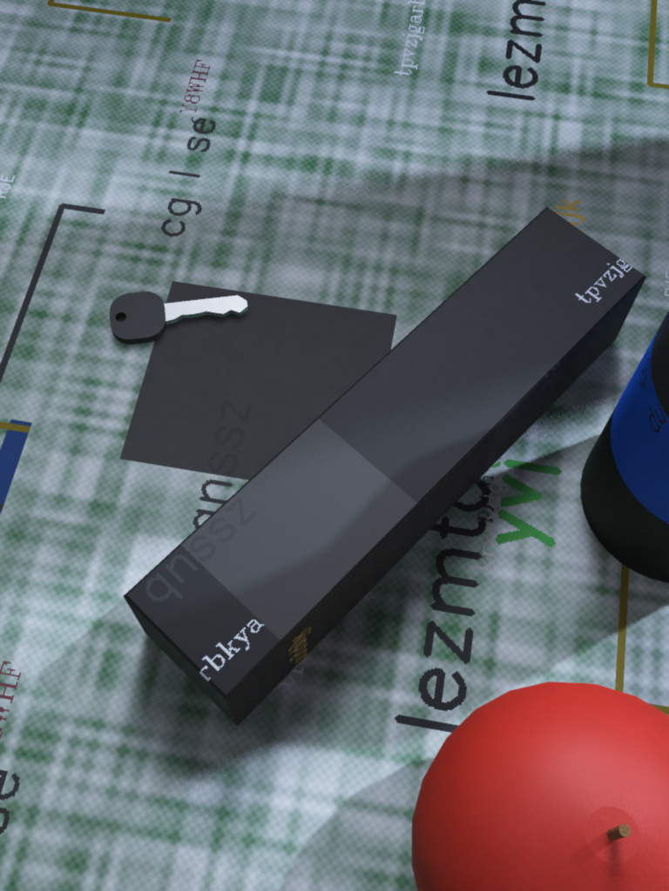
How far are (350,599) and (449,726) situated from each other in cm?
4.8

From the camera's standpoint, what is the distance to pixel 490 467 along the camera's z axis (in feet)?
1.117

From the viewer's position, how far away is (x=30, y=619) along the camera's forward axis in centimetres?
31.6

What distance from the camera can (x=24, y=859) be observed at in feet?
0.938

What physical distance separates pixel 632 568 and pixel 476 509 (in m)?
0.053

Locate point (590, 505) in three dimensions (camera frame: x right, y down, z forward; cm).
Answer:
(8.3, 2.0, 32.6)

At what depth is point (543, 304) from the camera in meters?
0.322

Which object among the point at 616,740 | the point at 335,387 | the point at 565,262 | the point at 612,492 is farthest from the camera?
the point at 335,387

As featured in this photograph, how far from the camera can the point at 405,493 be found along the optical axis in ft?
0.960

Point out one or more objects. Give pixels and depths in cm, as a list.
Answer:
- box (382, 465): 29.7 cm

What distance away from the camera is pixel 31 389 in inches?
13.86

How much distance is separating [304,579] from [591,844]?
0.102 m

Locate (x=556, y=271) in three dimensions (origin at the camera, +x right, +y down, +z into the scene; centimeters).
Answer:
(7.2, -5.6, 32.7)

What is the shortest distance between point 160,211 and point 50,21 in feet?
0.377

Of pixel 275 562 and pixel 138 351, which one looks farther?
pixel 138 351

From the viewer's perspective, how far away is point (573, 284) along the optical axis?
0.325m

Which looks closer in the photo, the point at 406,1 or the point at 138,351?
the point at 138,351

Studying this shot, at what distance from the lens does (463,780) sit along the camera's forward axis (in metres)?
0.237
